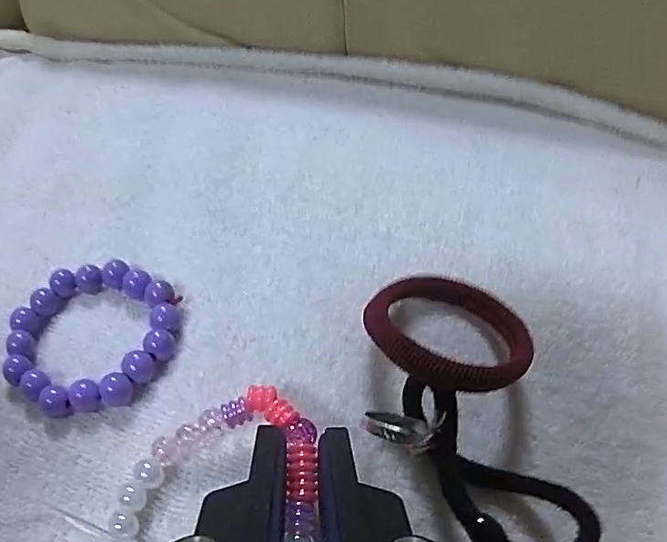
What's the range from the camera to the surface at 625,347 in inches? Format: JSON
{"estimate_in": 6.7}
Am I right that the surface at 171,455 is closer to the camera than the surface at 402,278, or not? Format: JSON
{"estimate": true}
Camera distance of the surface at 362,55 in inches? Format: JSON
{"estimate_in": 10.5}
